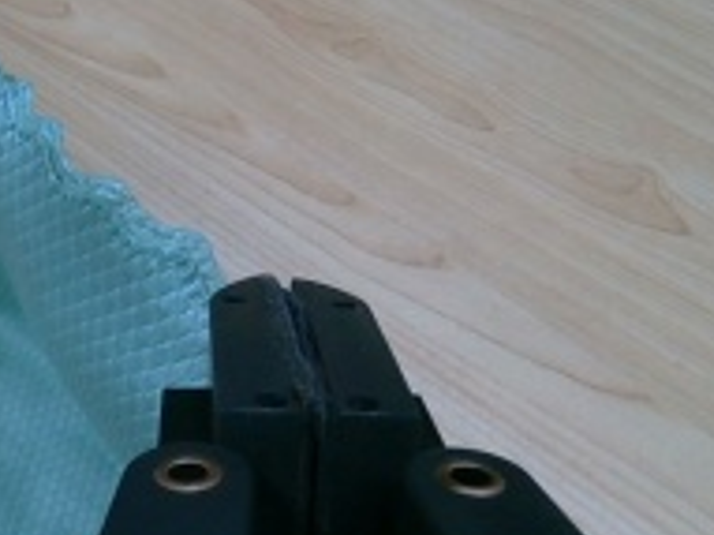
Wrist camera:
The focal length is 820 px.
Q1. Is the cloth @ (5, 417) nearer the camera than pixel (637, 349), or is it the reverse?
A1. The cloth @ (5, 417).

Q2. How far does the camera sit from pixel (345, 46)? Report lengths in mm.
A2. About 300 mm.

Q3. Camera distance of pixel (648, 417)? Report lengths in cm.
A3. About 22.3 cm.

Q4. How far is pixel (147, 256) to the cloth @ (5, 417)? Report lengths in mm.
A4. About 107 mm.

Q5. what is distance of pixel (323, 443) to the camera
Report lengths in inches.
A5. About 2.9 in.

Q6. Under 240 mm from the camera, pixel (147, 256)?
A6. Yes.

